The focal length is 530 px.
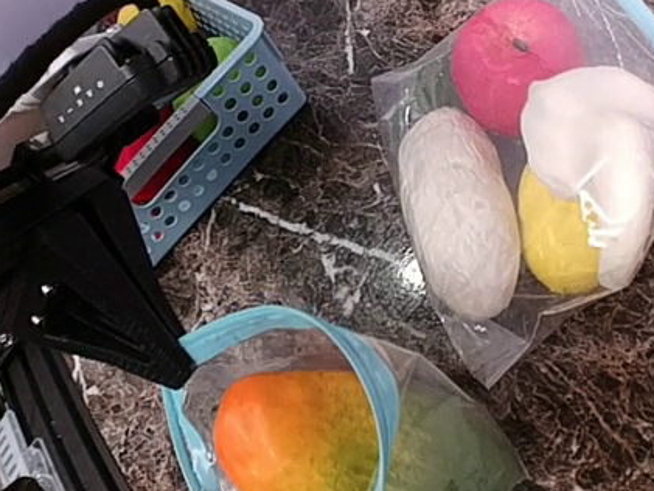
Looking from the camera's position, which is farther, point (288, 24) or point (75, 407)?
point (288, 24)

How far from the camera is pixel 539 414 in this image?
23.6 cm

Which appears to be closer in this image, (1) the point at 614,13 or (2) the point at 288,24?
(1) the point at 614,13

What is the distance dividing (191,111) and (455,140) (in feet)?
0.513

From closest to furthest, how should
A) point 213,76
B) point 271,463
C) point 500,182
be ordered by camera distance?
point 271,463 < point 500,182 < point 213,76

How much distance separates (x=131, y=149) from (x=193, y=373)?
18.9 cm

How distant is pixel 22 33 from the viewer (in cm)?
54.5

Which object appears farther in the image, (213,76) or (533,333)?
(213,76)

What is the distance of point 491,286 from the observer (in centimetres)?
22.0

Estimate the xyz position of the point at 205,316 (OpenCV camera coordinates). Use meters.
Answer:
(-0.081, 0.047, 0.347)

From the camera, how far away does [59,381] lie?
0.387 metres

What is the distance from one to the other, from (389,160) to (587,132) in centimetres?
15.3

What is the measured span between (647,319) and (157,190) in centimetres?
30.0

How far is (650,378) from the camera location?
8.57 inches

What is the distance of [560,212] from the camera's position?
21.6cm

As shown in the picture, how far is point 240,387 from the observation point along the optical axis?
0.562ft

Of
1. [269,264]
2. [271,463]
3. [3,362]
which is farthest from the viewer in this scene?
[3,362]

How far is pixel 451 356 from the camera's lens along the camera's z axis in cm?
26.7

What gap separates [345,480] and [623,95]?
191 mm

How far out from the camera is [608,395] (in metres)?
0.224

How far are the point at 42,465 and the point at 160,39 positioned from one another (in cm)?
36.8

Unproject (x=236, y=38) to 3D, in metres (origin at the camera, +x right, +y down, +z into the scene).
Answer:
(-0.067, -0.160, 0.384)

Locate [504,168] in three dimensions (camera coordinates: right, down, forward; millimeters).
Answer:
(89, -38, 256)
